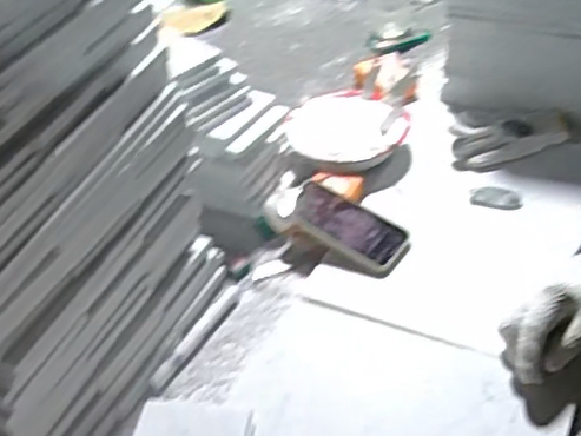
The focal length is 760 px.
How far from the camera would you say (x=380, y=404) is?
0.73 meters

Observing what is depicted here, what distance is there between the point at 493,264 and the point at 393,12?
67.1 centimetres

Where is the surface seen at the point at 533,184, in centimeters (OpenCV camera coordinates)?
(31.1, -4.3, 95.1)

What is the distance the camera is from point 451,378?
74.4 cm

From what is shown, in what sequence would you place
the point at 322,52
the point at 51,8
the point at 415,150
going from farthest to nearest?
the point at 322,52 → the point at 415,150 → the point at 51,8

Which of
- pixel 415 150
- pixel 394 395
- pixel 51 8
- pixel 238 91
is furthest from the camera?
pixel 415 150

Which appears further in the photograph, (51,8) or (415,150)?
(415,150)

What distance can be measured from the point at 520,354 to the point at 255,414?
257mm

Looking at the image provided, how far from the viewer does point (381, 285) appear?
0.85 m

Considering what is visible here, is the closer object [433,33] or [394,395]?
[394,395]

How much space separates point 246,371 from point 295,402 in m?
0.07

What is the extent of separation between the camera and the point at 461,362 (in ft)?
2.48

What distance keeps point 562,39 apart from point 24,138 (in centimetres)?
75.4

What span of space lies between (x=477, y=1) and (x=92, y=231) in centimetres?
65.9

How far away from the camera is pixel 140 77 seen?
2.434 ft

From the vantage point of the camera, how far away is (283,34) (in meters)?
1.42

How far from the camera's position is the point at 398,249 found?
880 mm

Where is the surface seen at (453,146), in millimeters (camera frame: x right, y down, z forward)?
(222, -97, 1021)

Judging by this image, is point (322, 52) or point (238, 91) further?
point (322, 52)

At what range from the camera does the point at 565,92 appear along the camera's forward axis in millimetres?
1066

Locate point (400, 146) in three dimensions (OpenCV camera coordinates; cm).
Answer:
(15.5, -10.1, 105.8)

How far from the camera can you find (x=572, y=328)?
70.5 cm

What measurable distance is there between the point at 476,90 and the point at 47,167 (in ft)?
2.27
